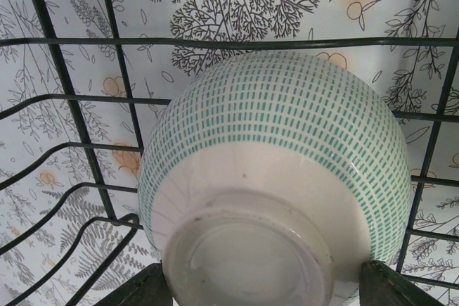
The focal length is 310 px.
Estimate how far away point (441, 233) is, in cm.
15.3
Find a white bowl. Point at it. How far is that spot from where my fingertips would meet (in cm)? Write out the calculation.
Where the fingertips would meet: pixel (265, 278), depth ≈ 9.5 cm
White bowl: pixel (274, 186), depth ≈ 8.4 cm
Forward = object depth − fingertip depth = 8.4 − 9.5 = -1.1 cm
Right of the fingertips ≈ 0.2 cm
Down from the fingertips ≈ -2.9 cm
Straight-line distance = √(forward² + right² + down²) = √((-1.1)² + 0.2² + (-2.9)²) = 3.1 cm
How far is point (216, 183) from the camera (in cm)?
8.7
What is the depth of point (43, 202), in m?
0.24
